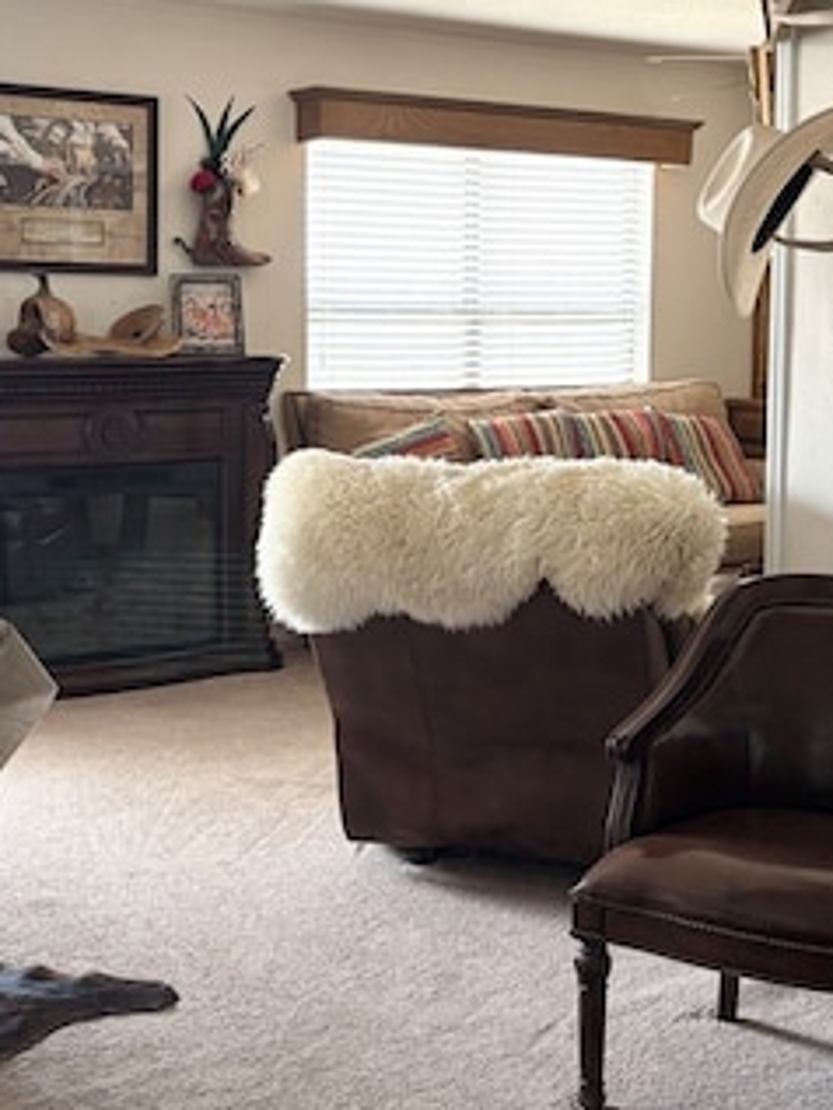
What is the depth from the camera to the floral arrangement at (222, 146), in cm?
587.1
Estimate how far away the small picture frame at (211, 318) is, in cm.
589.5
